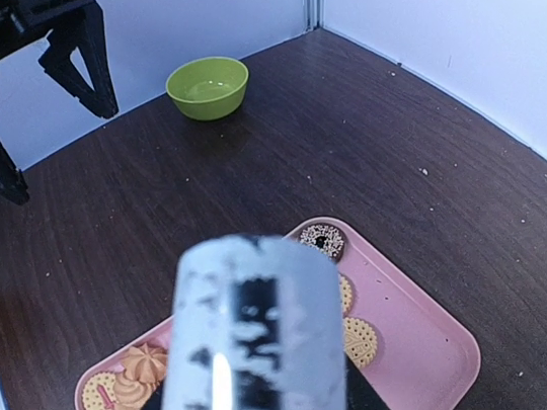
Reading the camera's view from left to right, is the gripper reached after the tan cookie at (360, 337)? no
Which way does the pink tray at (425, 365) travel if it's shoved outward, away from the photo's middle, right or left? right
